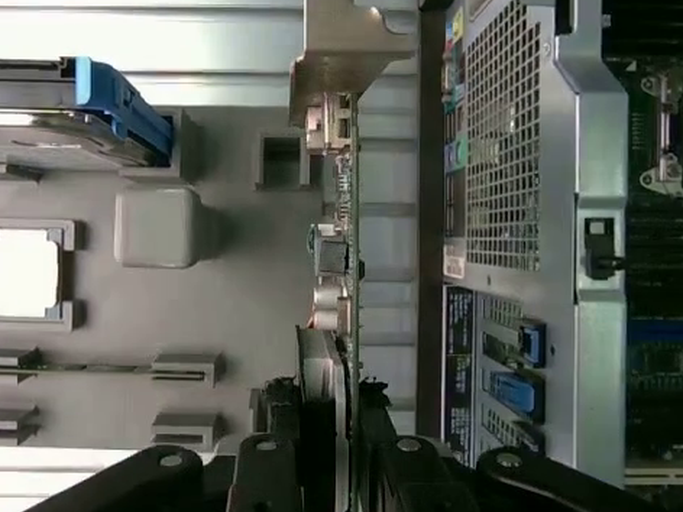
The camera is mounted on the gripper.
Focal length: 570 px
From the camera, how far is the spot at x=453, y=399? 34.2 cm.
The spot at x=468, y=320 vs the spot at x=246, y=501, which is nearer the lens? The spot at x=246, y=501.
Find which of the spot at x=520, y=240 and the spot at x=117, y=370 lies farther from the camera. The spot at x=117, y=370.
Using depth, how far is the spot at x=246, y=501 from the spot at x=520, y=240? 17.3 cm.
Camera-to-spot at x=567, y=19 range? 20.1 cm.
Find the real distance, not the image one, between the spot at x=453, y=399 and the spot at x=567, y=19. 21.8 cm.
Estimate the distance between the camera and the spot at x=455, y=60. 31.4 cm.
